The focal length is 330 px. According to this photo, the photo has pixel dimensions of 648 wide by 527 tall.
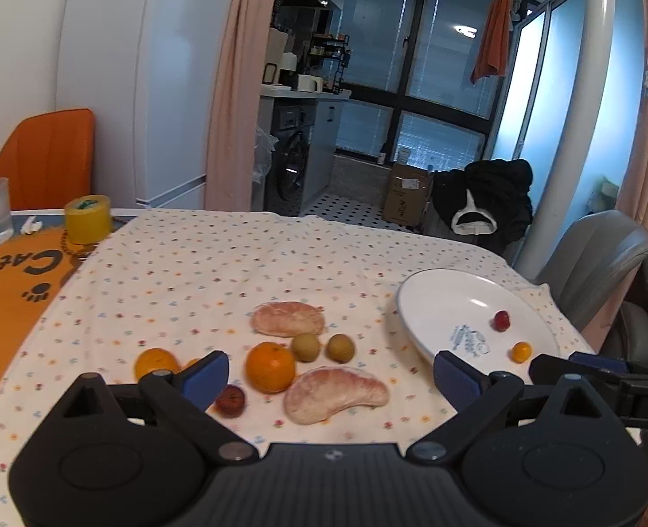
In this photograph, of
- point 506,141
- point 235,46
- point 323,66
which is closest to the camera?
point 235,46

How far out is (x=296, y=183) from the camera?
2063mm

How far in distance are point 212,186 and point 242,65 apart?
48.4 cm

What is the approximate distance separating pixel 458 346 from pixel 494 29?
2.13 meters

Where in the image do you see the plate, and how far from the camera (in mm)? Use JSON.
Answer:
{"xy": [434, 308], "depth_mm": 380}

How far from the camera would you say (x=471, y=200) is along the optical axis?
1165mm

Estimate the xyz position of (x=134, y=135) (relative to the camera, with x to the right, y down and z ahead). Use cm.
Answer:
(-55.3, -37.8, 79.6)

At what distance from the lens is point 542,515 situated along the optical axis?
33mm

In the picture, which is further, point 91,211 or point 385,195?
point 385,195

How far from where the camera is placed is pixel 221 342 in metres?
0.29

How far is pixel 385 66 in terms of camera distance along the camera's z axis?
242.4 cm

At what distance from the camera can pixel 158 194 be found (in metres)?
0.95

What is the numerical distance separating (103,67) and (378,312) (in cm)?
105.1

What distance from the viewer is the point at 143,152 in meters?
0.82

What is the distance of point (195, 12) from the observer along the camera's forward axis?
0.74m

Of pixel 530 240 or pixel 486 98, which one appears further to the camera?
pixel 486 98

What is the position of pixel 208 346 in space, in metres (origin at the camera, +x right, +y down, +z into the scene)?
(-0.108, 0.076, 0.288)

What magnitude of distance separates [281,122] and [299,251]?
135.1cm
